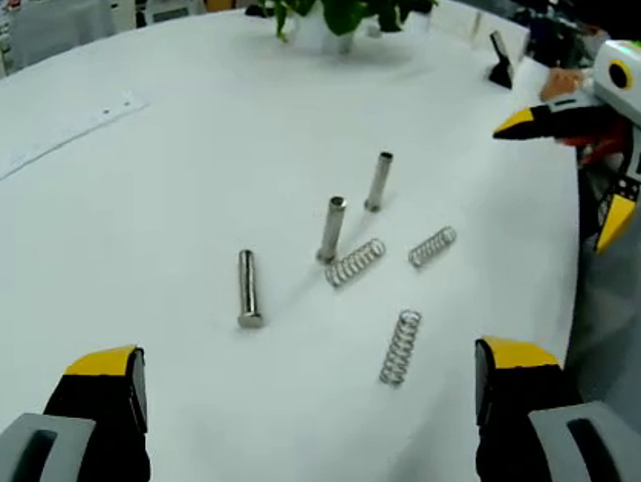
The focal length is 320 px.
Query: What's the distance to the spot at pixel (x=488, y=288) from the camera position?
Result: Looks like 25.2 cm.
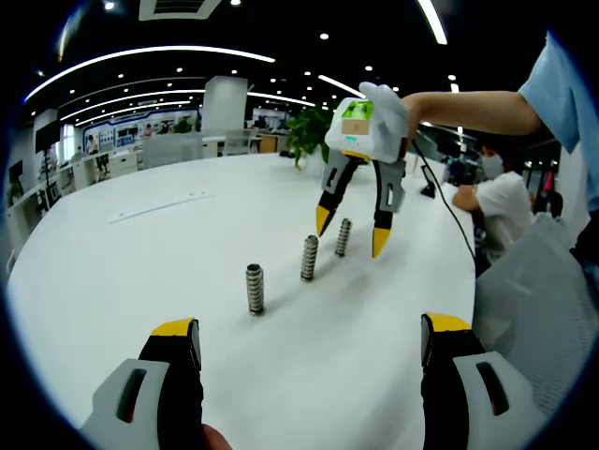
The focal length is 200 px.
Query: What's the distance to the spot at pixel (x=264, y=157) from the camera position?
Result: Looks like 108.2 cm.
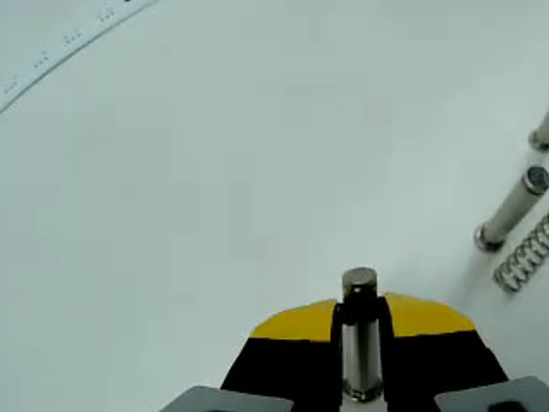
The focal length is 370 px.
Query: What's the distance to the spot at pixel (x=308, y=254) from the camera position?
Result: Looks like 17.6 cm.
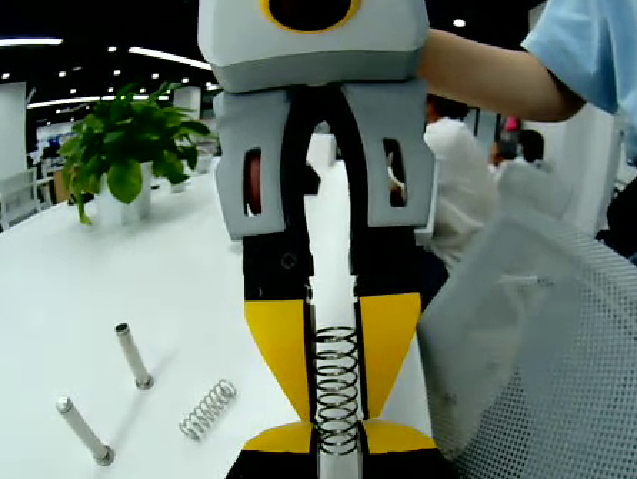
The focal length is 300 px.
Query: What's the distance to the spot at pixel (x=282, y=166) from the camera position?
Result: Looks like 11.0 cm.
